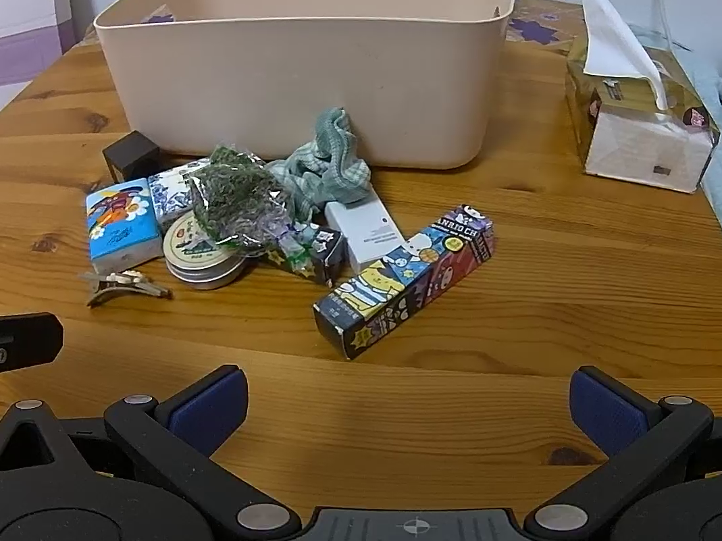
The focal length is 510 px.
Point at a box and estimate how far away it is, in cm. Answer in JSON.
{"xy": [365, 307], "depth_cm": 24.3}
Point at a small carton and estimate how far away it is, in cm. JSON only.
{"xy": [121, 227], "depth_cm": 27.4}
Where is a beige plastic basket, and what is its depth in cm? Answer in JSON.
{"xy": [395, 36], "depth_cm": 26.4}
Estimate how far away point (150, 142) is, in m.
0.319
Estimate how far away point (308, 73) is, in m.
0.283
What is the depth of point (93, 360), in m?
0.232
